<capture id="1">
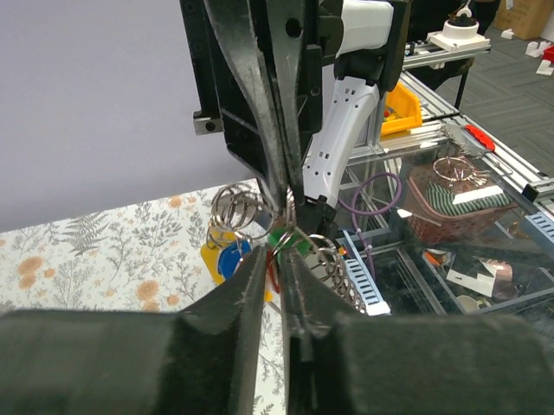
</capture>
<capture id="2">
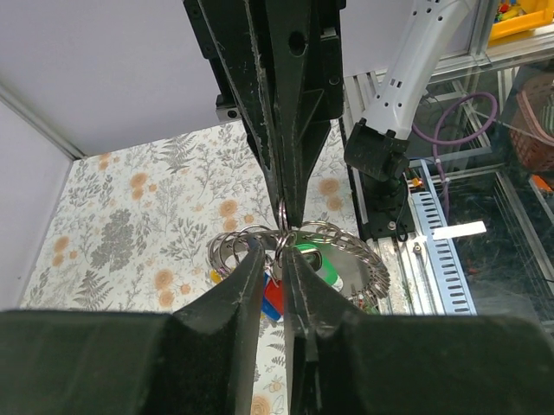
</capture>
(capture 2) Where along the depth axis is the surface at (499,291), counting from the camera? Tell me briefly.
Estimated at 46.8 centimetres.
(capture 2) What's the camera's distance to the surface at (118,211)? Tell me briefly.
75.4 centimetres, roughly.
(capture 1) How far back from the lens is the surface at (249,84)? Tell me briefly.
Around 14.6 centimetres.
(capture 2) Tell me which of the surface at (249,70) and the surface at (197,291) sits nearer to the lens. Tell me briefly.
the surface at (249,70)
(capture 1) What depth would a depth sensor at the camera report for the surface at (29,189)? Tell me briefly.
I'd say 72.6 centimetres.
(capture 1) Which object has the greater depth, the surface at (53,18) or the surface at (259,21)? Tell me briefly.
That's the surface at (53,18).
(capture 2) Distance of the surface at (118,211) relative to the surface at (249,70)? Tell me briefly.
My estimate is 70.1 centimetres.
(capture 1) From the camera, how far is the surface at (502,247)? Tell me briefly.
It's about 59.7 centimetres away.
